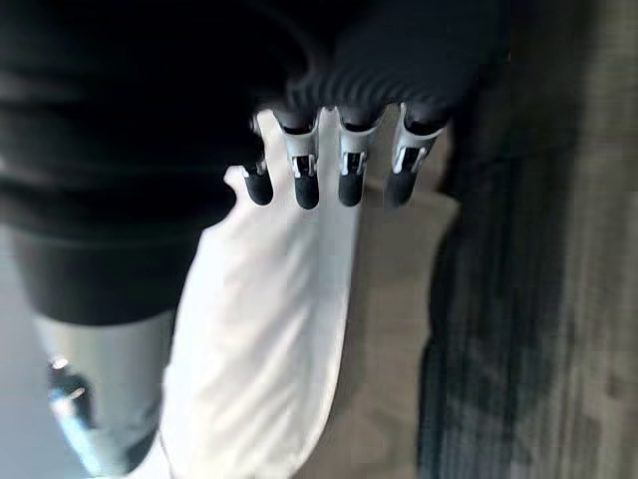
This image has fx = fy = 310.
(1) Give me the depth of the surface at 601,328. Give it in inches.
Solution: about 21.3 inches
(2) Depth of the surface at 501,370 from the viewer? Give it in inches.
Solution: about 26.2 inches
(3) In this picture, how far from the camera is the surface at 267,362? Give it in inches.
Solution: about 14.1 inches
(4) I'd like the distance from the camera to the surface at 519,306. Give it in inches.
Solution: about 25.6 inches
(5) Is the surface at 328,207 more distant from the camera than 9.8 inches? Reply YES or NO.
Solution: YES
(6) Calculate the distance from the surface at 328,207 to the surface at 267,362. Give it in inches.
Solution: about 7.7 inches
